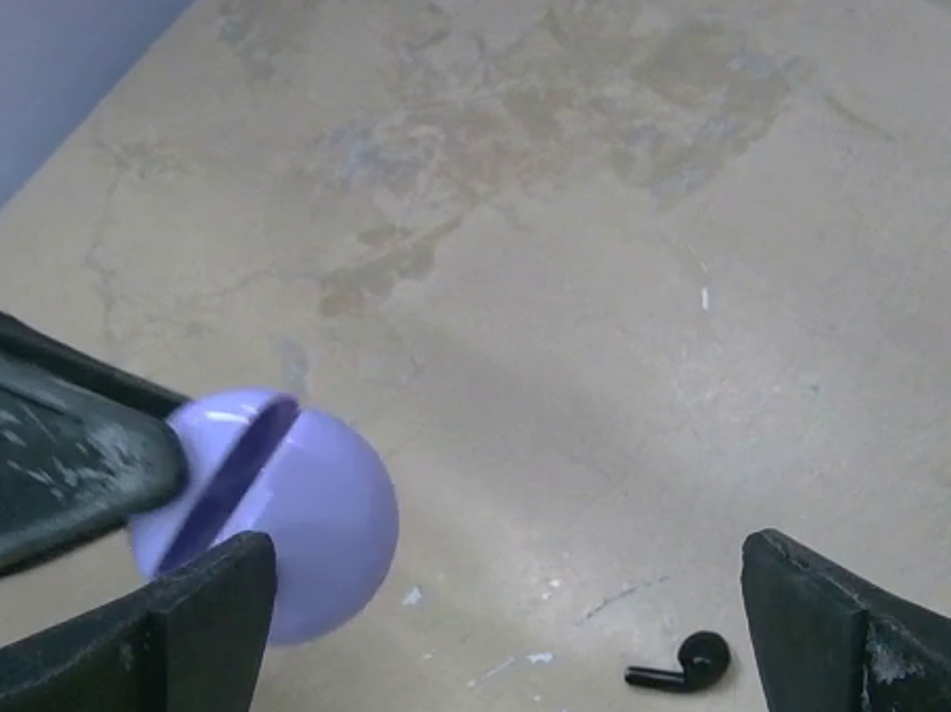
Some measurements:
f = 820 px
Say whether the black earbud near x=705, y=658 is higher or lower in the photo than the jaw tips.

lower

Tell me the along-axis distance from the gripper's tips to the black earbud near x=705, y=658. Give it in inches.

1.0 inches

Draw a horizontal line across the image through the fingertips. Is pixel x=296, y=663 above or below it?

below

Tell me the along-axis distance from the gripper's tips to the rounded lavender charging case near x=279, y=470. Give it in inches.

0.6 inches

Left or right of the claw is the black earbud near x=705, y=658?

right

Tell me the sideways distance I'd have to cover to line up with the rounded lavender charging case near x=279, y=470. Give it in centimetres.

left 4.3 centimetres

